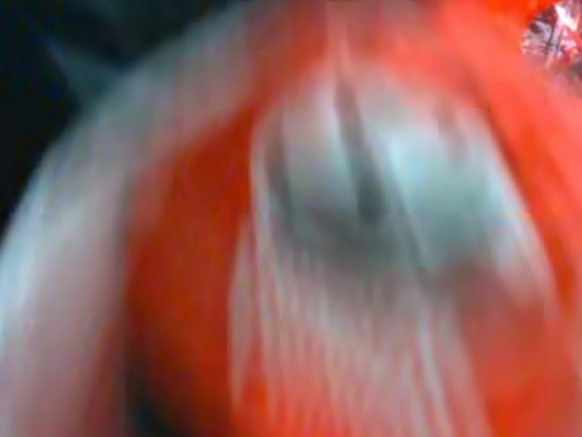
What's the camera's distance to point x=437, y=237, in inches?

about 2.9 in

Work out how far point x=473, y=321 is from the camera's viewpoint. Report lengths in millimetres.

about 67 mm

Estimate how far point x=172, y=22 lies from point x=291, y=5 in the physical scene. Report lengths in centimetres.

about 3.0 cm

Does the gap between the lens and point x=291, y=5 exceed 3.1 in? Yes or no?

yes

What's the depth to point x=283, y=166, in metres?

about 0.082 m

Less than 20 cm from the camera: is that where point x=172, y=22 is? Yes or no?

yes

